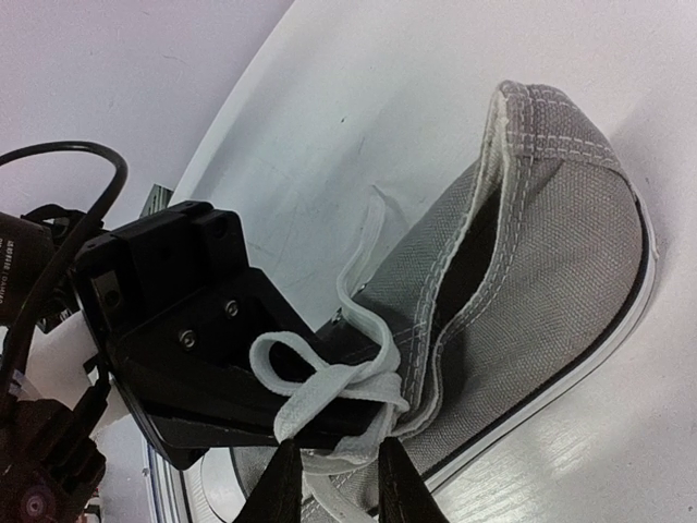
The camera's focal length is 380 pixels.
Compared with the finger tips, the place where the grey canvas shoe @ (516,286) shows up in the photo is higher.
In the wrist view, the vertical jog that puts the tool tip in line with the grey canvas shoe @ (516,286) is 0.04 m up.
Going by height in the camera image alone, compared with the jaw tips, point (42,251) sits higher.
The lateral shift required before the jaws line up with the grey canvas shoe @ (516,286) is 0.04 m to the right.
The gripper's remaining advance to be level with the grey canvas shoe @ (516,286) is 0.02 m.
